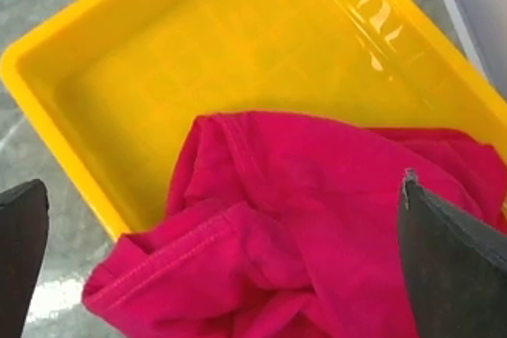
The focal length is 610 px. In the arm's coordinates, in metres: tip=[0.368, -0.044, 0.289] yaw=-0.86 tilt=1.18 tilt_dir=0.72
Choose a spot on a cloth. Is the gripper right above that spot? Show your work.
Cloth: at (267, 280)
Spot straight below the gripper: (240, 258)
Offset right in the image ≈ 0.014 m
Offset up in the image ≈ -0.010 m
Image right, in the arm's axes = (cos(yaw), sin(yaw)) = (cos(-0.86), sin(-0.86)) = (0.652, -0.758)
Image up, in the arm's axes = (-sin(yaw), cos(yaw)) = (0.758, 0.652)
Move = offset right · image right + offset up · image up = 0.014 · (0.652, -0.758) + (-0.010) · (0.758, 0.652) = (0.002, -0.017) m
Target = tip + move = (0.368, -0.044) + (0.002, -0.017) = (0.370, -0.061) m
Length of the move = √(0.002² + (-0.017)²) = 0.017 m
Lined up (within 0.02 m)? 0.017 < 0.02, so yes
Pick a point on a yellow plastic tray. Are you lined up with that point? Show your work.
Yellow plastic tray: at (261, 10)
Spot straight below the gripper: (240, 258)
Offset right in the image ≈ 0.012 m
Offset up in the image ≈ 0.195 m
Image right, in the arm's axes = (cos(yaw), sin(yaw)) = (cos(-0.86), sin(-0.86)) = (0.652, -0.758)
Image up, in the arm's axes = (-sin(yaw), cos(yaw)) = (0.758, 0.652)
Move = offset right · image right + offset up · image up = 0.012 · (0.652, -0.758) + 0.195 · (0.758, 0.652) = (0.156, 0.118) m
Target = tip + move = (0.368, -0.044) + (0.156, 0.118) = (0.524, 0.074) m
Length of the move = √(0.156² + 0.118²) = 0.196 m
Lined up (within 0.02 m)? 0.196 ≥ 0.02, so no
